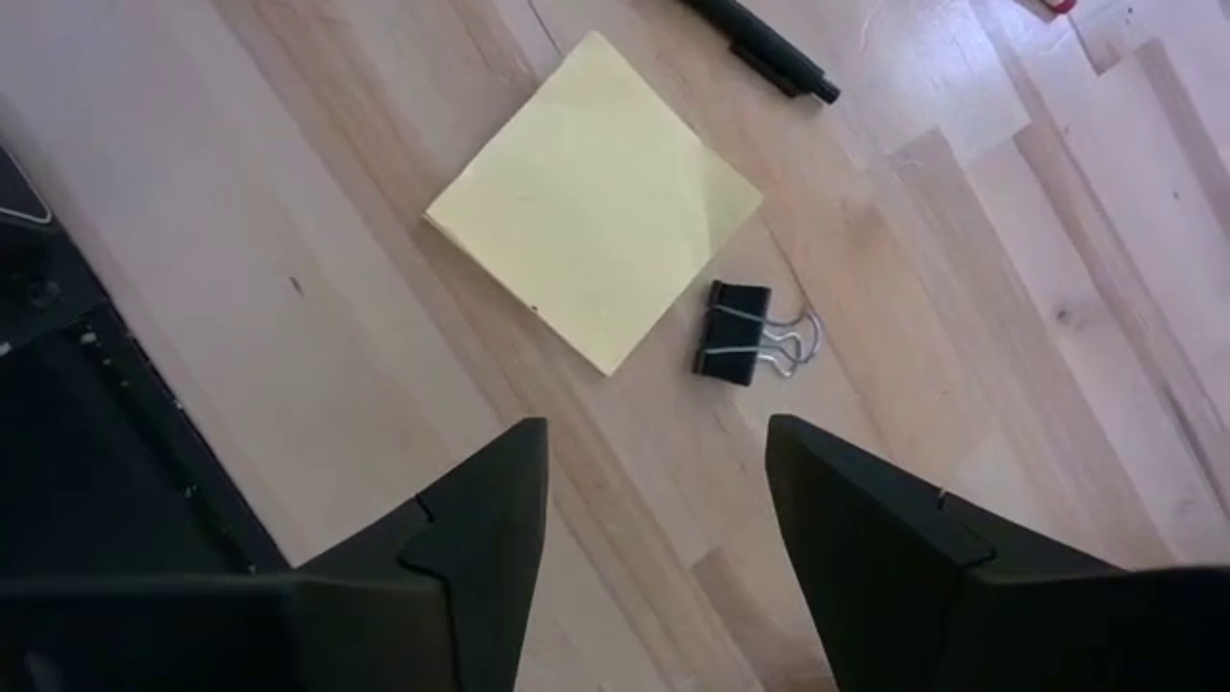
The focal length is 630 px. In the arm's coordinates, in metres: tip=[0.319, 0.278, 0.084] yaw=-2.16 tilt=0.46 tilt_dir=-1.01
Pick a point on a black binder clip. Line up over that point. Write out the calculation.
Black binder clip: at (744, 339)
Where the gripper would land: (585, 418)
Offset right in the image ≈ 0.051 m
Offset up in the image ≈ 0.026 m
Image right, in the arm's axes = (cos(yaw), sin(yaw)) = (cos(-2.16), sin(-2.16)) = (-0.556, -0.831)
Image up, in the arm's axes = (-sin(yaw), cos(yaw)) = (0.831, -0.556)
Move = offset right · image right + offset up · image up = 0.051 · (-0.556, -0.831) + 0.026 · (0.831, -0.556) = (-0.007, -0.057) m
New position = tip + move = (0.319, 0.278) + (-0.007, -0.057) = (0.312, 0.221) m
Distance to move = √((-0.007)² + (-0.057)²) = 0.057 m
Lined up to begin with (within 0.02 m)? 0.057 ≥ 0.02, so no
